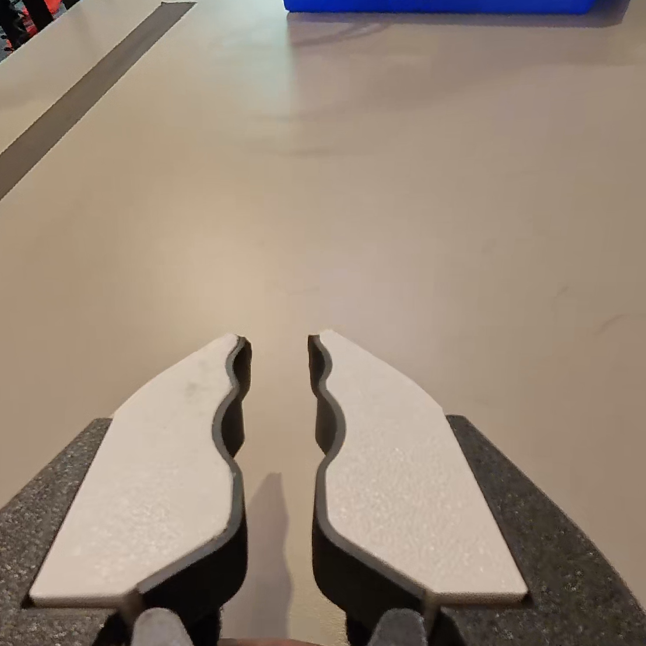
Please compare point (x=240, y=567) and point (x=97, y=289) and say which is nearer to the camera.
point (x=240, y=567)
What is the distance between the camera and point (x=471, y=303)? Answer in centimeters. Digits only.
22.8
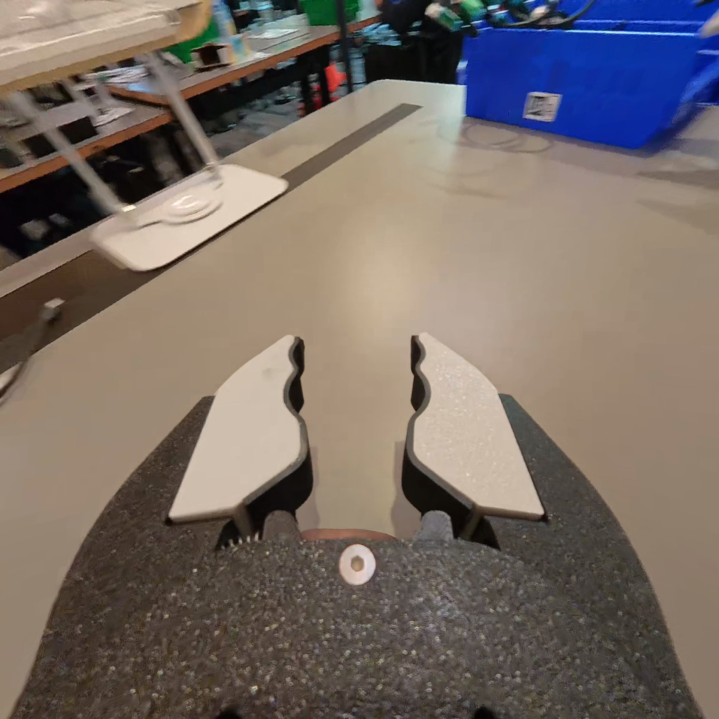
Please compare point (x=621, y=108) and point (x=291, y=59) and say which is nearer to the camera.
point (x=621, y=108)
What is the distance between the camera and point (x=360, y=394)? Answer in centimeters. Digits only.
22.2
